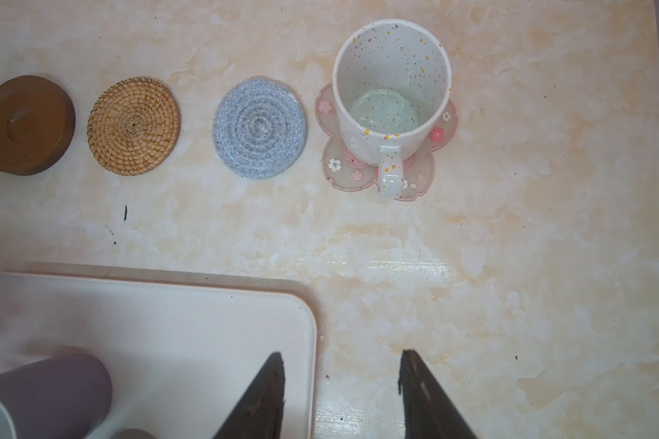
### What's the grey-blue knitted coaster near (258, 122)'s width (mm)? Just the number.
108

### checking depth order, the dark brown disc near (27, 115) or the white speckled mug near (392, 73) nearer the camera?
white speckled mug

